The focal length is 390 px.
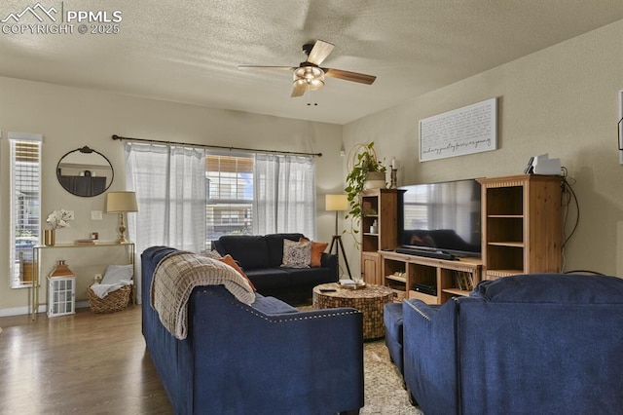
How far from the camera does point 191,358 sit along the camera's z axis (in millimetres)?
1817

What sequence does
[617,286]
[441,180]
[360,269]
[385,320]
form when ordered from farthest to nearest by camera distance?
[360,269] → [441,180] → [385,320] → [617,286]

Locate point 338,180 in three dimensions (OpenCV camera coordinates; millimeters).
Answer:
(472, -472, 6824)

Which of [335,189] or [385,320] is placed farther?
[335,189]

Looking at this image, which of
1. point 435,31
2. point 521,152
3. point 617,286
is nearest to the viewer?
point 617,286

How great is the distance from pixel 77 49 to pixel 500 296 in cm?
409

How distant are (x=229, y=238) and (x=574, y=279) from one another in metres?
4.25

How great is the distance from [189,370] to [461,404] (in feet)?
4.07

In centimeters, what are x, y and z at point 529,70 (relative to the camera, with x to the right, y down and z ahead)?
(216, -136, 385)

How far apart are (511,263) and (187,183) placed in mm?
4213

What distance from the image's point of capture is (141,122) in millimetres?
5258

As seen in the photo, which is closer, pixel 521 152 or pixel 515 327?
pixel 515 327

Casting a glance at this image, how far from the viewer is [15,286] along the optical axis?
453 centimetres

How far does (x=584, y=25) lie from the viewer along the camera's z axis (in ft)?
10.6

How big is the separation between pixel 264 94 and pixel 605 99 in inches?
144

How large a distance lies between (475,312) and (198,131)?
490 centimetres

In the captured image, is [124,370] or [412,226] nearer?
[124,370]

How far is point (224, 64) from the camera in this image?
13.3 ft

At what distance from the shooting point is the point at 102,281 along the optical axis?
15.8 feet

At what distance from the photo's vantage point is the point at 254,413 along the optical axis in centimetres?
192

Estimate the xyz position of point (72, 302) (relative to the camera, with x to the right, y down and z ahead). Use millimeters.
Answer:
(-2804, 1114, 4539)

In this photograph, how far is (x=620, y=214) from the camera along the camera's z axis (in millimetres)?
3162

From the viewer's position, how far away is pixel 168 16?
120 inches
